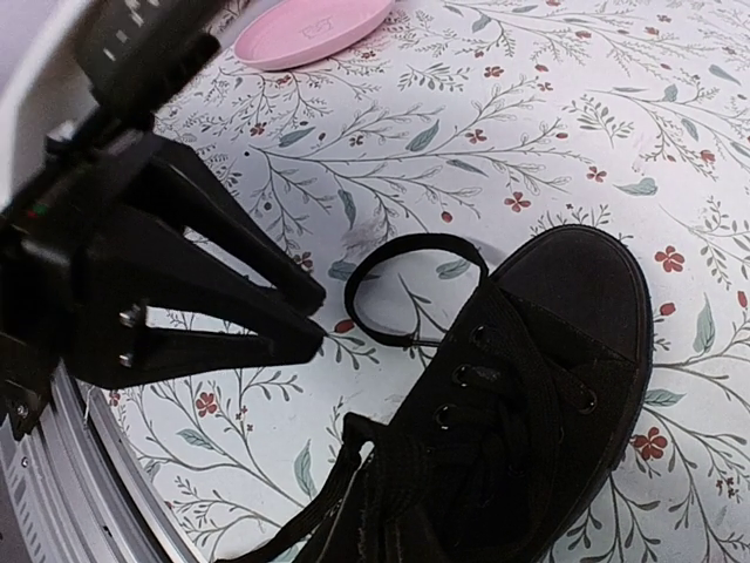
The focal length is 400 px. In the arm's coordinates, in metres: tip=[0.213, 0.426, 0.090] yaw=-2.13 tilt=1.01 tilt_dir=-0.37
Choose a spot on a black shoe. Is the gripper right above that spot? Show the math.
Black shoe: pixel (511, 428)
Going straight down, the gripper lands at: (434, 486)
Offset right in the image ≈ 0.035 m
Offset up in the image ≈ 0.015 m
Image right, in the arm's axes = (cos(yaw), sin(yaw)) = (cos(-2.13), sin(-2.13)) = (-0.531, -0.848)
Image up, in the arm's axes = (-sin(yaw), cos(yaw)) = (0.848, -0.531)
Move = offset right × image right + offset up × image up = 0.035 × (-0.531, -0.848) + 0.015 × (0.848, -0.531) = (-0.006, -0.038) m
Goal = tip + move = (0.213, 0.426) + (-0.006, -0.038) = (0.207, 0.388) m
Length of the move = √((-0.006)² + (-0.038)²) = 0.038 m
Lined up (within 0.02 m)? 0.038 ≥ 0.02, so no
